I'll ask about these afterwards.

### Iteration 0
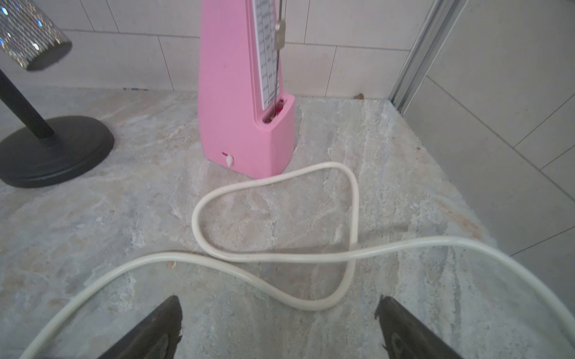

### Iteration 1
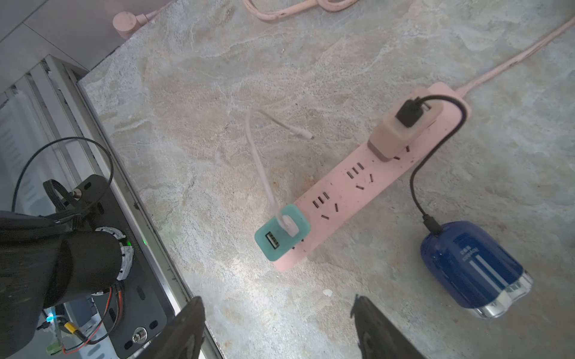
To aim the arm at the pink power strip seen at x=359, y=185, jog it 0.074 meters to the right and 0.006 meters up.
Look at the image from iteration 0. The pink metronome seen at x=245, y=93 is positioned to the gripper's left.
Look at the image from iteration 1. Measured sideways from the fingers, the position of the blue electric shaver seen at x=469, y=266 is 0.157 meters to the right.
